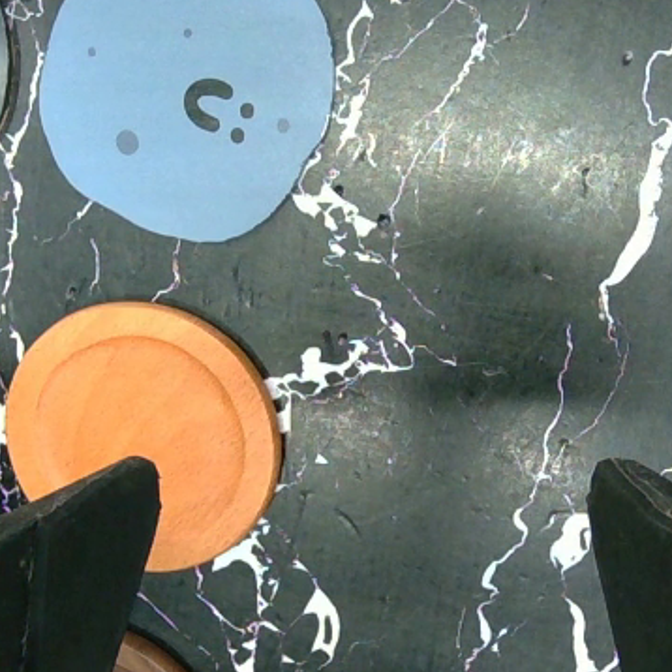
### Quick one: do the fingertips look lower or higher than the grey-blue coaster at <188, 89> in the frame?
Lower

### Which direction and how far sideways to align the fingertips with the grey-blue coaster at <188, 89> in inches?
Left: 2.2 inches

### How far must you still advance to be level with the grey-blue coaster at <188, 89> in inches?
4.8 inches

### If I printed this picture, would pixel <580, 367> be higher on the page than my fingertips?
Yes

